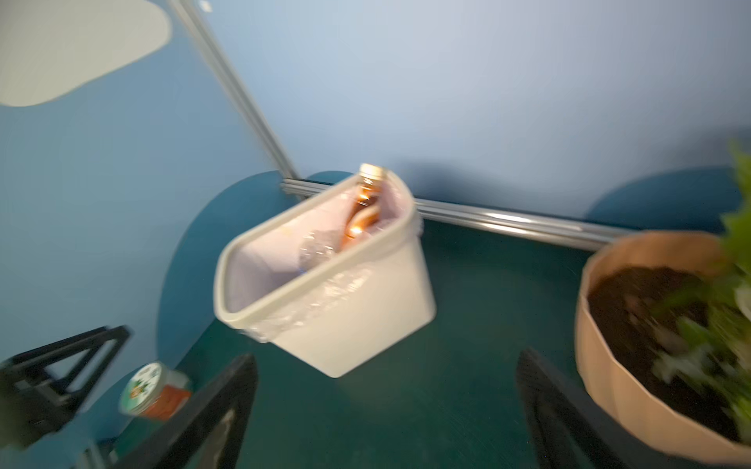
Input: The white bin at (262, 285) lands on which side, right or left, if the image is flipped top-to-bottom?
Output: Left.
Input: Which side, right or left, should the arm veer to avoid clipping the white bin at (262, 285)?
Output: Right.
